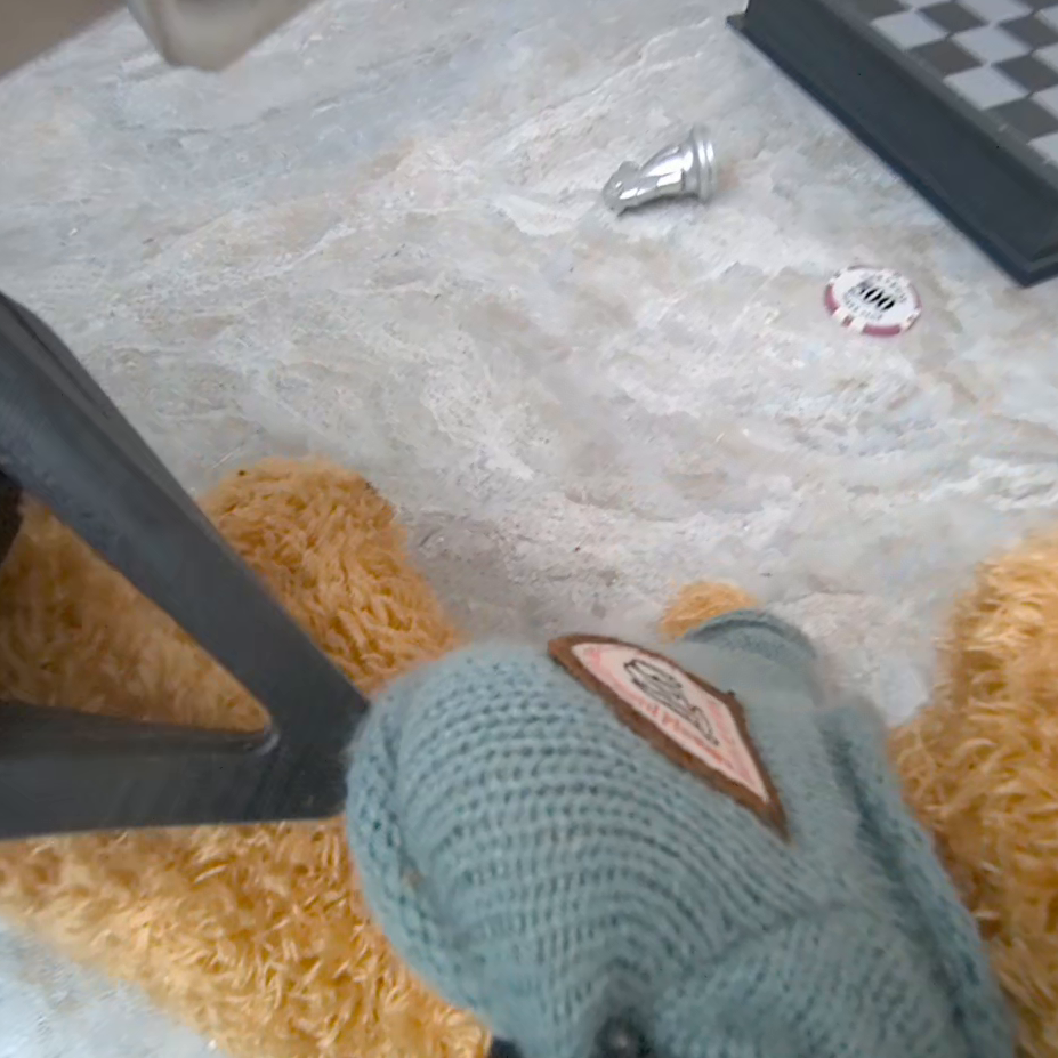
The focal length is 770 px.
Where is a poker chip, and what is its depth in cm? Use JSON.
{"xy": [870, 303], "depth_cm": 33.4}
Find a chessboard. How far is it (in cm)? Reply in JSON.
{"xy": [1007, 79], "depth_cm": 35.8}
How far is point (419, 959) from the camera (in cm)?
8.6
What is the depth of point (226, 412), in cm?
30.2
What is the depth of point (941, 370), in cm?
31.9
